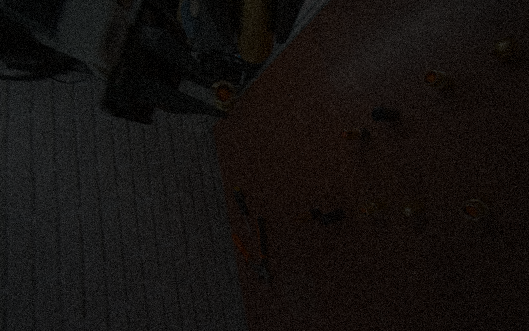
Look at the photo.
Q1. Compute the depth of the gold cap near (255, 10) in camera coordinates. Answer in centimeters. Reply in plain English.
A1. 7.0 cm or so.

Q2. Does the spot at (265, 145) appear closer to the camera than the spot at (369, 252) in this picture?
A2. No

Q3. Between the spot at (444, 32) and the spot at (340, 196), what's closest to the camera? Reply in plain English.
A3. The spot at (444, 32).

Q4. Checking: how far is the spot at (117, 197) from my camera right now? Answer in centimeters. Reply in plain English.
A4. Its depth is about 63.8 cm.

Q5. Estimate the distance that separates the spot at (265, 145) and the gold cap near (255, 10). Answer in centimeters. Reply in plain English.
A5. approx 52.4 cm

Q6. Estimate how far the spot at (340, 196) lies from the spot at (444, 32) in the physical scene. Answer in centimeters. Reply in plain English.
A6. roughly 27.3 cm

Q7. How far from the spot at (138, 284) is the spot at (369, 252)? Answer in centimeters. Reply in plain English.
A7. It's about 61.7 cm.

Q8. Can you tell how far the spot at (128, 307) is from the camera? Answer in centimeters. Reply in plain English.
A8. Looks like 59.0 cm.

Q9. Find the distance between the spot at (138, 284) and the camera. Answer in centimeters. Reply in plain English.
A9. 61.9 cm from the camera.

